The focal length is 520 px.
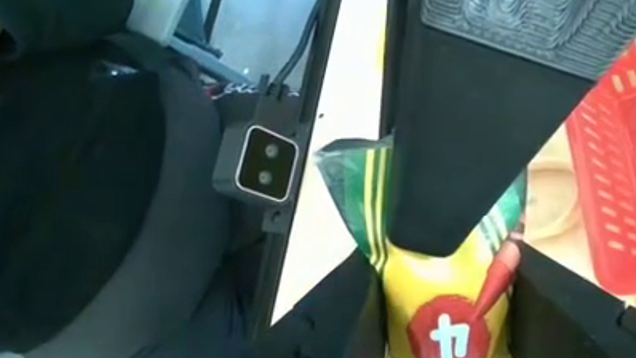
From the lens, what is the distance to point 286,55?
1771 mm

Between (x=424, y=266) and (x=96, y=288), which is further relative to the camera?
(x=96, y=288)

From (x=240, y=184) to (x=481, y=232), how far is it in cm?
26.0

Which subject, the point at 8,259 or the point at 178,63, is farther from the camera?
the point at 178,63

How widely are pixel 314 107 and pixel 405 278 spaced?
0.30 m

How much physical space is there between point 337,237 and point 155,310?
1.619 feet

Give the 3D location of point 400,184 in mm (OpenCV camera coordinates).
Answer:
(12, 1, 77)

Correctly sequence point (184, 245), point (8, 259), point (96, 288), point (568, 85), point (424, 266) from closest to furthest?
point (568, 85), point (424, 266), point (8, 259), point (96, 288), point (184, 245)

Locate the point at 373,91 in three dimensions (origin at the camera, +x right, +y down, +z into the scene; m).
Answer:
(0.038, -0.059, 0.349)

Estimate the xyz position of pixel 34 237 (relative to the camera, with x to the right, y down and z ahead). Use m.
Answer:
(-0.314, 0.065, 0.639)

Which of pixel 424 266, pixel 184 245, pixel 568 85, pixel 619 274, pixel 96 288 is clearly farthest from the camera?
pixel 184 245

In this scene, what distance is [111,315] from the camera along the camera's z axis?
709 millimetres

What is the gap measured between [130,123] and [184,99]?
0.353 ft

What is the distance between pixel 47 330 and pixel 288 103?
0.50m

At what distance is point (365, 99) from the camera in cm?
35.2

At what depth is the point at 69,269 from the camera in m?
0.66

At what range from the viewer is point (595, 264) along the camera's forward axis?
0.18m

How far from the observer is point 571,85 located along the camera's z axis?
0.194 feet

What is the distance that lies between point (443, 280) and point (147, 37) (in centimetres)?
82.9

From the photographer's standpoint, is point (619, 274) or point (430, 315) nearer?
point (430, 315)

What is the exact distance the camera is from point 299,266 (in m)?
0.35

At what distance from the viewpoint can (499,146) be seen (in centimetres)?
6.8

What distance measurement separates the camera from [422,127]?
0.07 m
